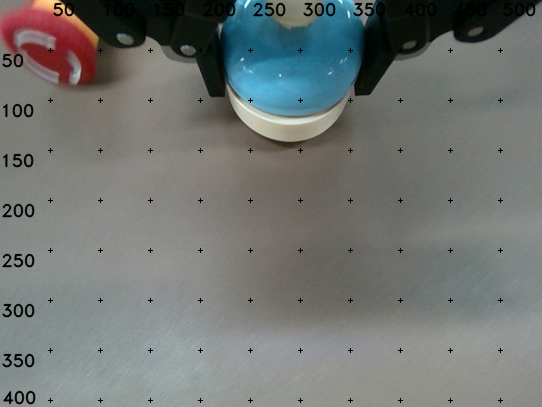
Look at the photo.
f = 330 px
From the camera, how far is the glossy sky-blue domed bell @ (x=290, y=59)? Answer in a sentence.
It's roughly 116 mm from the lens.
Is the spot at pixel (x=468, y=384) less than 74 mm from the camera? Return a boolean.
False
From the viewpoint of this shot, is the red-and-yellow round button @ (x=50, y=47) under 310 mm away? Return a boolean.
True
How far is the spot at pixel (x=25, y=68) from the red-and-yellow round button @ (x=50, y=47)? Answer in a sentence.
It comes to 43 mm.
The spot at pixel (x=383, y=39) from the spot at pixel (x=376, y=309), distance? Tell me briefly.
Estimated: 102 mm.
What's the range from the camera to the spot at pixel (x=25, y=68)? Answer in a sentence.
I'd say 171 mm.
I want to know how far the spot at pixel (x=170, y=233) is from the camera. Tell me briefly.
Close to 141 mm.
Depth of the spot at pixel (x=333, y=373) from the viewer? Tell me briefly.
About 123 mm from the camera.
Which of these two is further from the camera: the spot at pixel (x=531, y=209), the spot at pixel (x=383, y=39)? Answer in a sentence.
The spot at pixel (x=531, y=209) is the farther one.
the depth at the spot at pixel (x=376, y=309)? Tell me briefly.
About 130 mm from the camera.
